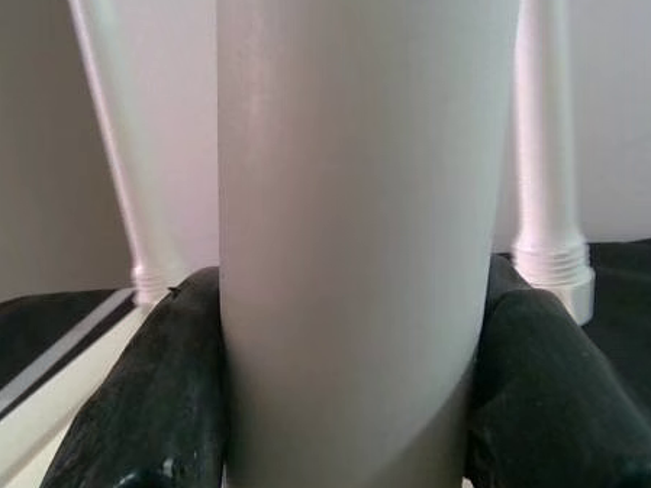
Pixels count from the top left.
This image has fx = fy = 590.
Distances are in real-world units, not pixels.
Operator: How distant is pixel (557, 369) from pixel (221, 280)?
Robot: Around 4.1 cm, point to point.
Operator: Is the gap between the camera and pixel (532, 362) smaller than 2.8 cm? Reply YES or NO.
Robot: NO
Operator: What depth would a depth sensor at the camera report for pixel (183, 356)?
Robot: Around 6.6 cm.
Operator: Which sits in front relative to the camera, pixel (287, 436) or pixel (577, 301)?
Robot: Pixel (287, 436) is the nearer one.
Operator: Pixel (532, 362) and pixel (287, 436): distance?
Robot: Somewhere around 2.9 cm.
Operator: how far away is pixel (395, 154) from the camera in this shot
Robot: About 6.1 cm from the camera.
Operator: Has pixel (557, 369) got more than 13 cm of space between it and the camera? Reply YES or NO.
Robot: NO
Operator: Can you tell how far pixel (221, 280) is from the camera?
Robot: 7.6 cm, roughly.
